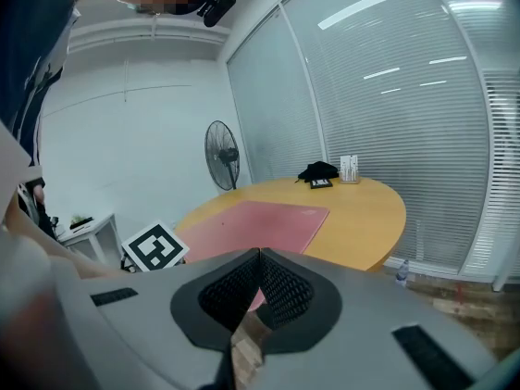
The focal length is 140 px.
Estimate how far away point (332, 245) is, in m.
0.283
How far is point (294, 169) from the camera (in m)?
1.249
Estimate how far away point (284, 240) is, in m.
0.334
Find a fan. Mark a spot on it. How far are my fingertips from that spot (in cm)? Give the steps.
Where the fingertips would meet: at (255, 244), depth: about 10.7 cm
Fan: at (221, 153), depth: about 143.7 cm
Forward = object depth - fingertip depth = 143.7 - 10.7 = 133.0 cm
Right of the fingertips: about -44.3 cm
Down from the fingertips: about -31.8 cm
Distance = sqrt(forward^2 + right^2 + down^2) = sqrt(133.0^2 + (-44.3)^2 + (-31.8)^2) = 143.7 cm
